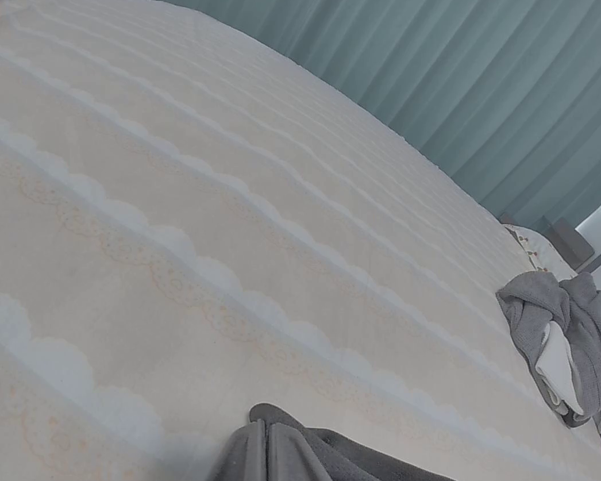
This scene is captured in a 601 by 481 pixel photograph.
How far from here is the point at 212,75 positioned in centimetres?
38.0

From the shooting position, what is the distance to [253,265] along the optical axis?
160mm

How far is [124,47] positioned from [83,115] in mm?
222

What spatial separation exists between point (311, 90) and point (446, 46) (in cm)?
89.4

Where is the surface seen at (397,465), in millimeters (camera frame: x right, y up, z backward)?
(49, -104, -115)

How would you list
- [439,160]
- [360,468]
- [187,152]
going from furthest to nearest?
[439,160]
[187,152]
[360,468]

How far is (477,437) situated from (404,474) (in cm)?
9.4

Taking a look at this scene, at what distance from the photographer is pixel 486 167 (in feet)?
4.41

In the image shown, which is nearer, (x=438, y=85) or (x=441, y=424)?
(x=441, y=424)

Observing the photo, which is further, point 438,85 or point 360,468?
point 438,85

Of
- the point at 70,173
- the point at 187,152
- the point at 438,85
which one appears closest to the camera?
the point at 70,173

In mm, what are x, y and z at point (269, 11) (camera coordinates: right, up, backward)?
(-119, 1103, -1254)

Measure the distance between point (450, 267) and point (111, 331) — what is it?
0.36 metres

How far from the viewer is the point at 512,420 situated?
20.5 cm

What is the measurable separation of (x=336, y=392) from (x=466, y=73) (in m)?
1.51

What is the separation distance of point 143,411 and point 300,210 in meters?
0.18

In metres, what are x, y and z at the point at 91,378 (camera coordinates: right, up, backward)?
(-0.069, -0.045, -0.077)

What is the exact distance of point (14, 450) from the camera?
4.8 centimetres

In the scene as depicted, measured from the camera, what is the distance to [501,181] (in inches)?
53.15

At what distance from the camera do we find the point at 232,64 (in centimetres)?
49.6

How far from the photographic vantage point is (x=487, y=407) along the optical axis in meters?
0.20

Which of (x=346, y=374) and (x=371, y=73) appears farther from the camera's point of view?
(x=371, y=73)

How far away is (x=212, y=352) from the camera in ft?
0.36
